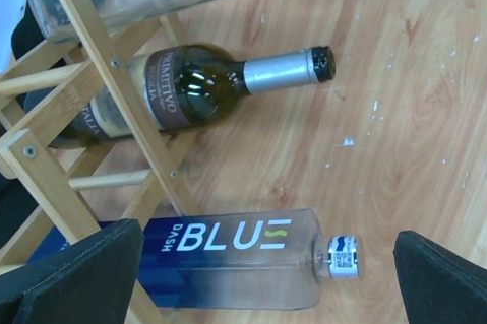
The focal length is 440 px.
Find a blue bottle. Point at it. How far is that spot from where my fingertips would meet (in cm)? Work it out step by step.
Where the fingertips would meet: pixel (267, 235), depth ≈ 14.9 cm
Blue bottle: pixel (241, 261), depth ≈ 32.4 cm
Ahead = object depth - fingertip depth = 32.4 - 14.9 = 17.5 cm
Right of the fingertips ≈ -2.0 cm
Down from the fingertips ≈ 4.1 cm
Distance = √(ahead² + right² + down²) = √(17.5² + (-2.0)² + 4.1²) = 18.1 cm
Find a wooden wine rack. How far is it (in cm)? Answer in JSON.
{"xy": [19, 155], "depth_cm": 23.9}
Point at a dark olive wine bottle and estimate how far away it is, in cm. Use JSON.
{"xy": [193, 81], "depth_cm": 35.4}
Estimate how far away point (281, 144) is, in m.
0.436
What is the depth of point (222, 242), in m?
0.343
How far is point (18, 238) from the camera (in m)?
0.358
